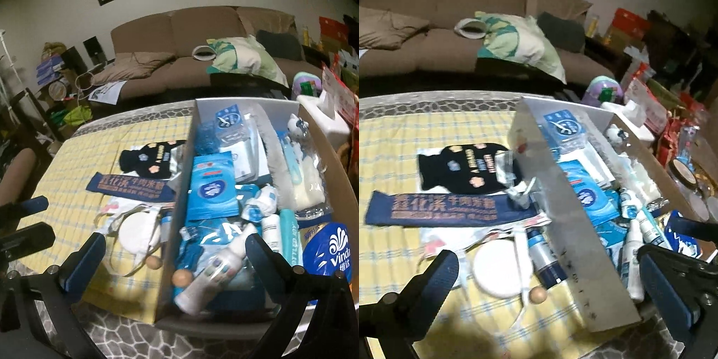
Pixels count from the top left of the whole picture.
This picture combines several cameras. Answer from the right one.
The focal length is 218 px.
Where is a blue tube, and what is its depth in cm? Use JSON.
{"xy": [545, 259], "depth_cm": 28.0}
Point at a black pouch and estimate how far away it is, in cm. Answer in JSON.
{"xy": [459, 171], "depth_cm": 33.2}
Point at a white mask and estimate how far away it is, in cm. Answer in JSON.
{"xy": [497, 271], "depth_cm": 25.3}
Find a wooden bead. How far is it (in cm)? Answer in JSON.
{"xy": [538, 294], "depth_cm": 25.6}
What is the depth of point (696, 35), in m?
1.823
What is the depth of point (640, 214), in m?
0.305
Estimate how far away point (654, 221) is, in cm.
31.7
